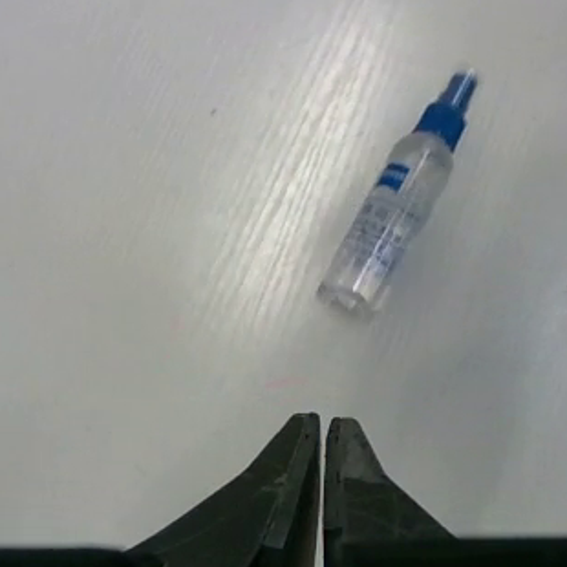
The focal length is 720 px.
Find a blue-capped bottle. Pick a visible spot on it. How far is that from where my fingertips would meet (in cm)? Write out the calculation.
Where the fingertips would meet: pixel (322, 432), depth ≈ 14.9 cm
Blue-capped bottle: pixel (416, 171), depth ≈ 34.2 cm
Ahead = object depth - fingertip depth = 34.2 - 14.9 = 19.3 cm
Right of the fingertips ≈ 3.7 cm
Down from the fingertips ≈ -10.4 cm
Total distance = √(ahead² + right² + down²) = √(19.3² + 3.7² + (-10.4)²) = 22.2 cm
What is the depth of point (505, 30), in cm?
37.8
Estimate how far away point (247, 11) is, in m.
0.359
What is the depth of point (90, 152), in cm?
34.6
